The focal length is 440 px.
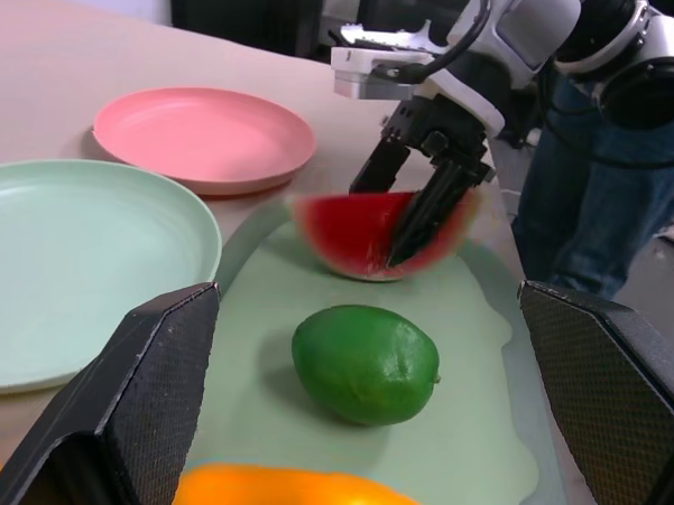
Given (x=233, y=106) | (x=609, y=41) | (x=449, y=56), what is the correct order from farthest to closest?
1. (x=233, y=106)
2. (x=609, y=41)
3. (x=449, y=56)

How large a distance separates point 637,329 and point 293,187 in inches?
11.91

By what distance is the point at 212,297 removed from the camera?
0.311ft

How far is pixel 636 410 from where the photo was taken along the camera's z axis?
6.4 centimetres

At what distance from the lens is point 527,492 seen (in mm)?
182

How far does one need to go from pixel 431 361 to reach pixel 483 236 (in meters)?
0.168

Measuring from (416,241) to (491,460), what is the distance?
0.134 meters

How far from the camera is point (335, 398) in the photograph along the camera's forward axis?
0.170m

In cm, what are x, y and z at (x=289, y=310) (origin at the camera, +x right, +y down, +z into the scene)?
(-2.7, 3.3, 24.9)

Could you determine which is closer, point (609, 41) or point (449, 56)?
point (449, 56)

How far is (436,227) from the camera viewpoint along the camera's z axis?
279 mm

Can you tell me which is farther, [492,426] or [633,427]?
[492,426]

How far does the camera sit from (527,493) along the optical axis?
18.1 cm

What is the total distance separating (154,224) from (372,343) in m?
0.171

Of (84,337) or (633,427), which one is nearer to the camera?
(633,427)

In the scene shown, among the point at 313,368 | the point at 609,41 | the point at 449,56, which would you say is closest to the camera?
the point at 313,368

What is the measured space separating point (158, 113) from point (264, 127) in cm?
9.9

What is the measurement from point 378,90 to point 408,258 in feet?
0.338

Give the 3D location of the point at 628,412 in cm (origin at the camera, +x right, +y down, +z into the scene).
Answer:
(4.4, 2.4, 6.5)

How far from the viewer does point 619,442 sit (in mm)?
67

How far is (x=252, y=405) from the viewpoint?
194 mm

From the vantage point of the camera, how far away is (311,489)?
0.143 m

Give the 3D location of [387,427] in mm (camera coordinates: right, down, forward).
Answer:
(23, 79, 197)
